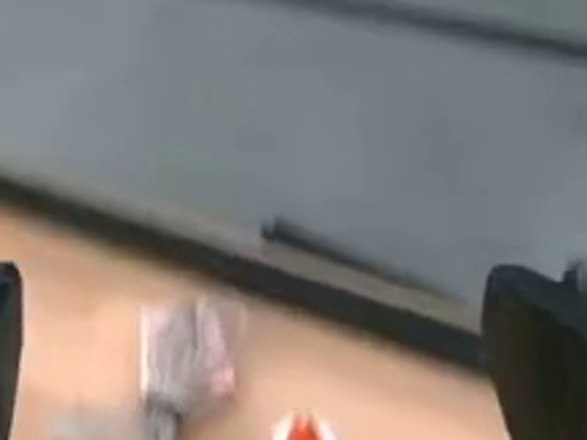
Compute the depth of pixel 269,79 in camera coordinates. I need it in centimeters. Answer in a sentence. The distance between the lens and pixel 269,79 is 177.1 centimeters.
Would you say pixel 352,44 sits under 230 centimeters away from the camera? Yes
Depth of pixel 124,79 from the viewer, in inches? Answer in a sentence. The distance from the camera to pixel 124,79 is 70.7 inches.
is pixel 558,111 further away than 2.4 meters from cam No
